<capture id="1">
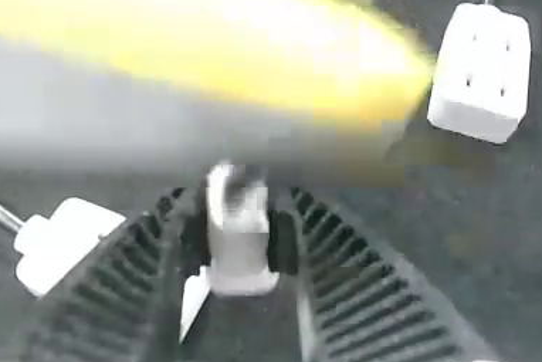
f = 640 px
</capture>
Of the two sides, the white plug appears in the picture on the right.
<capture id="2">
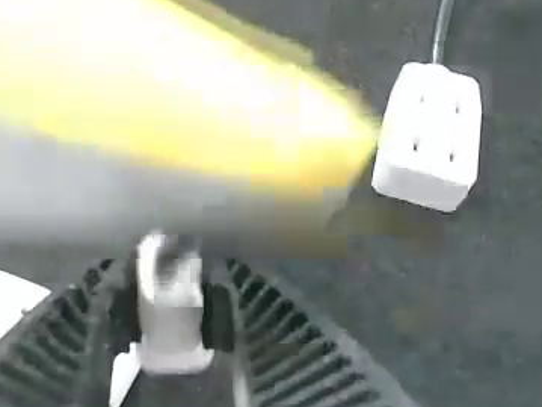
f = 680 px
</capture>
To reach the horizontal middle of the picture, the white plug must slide left.
